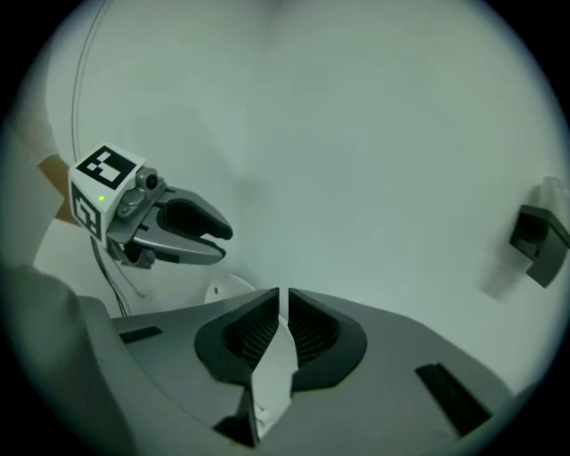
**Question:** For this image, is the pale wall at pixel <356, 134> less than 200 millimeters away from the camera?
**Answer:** No

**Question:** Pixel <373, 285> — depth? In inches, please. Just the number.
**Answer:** 14.1

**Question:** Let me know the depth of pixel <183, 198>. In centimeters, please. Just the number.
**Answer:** 14.7

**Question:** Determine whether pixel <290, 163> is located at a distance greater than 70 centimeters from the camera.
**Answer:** No

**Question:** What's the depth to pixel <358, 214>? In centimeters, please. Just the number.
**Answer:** 36.1

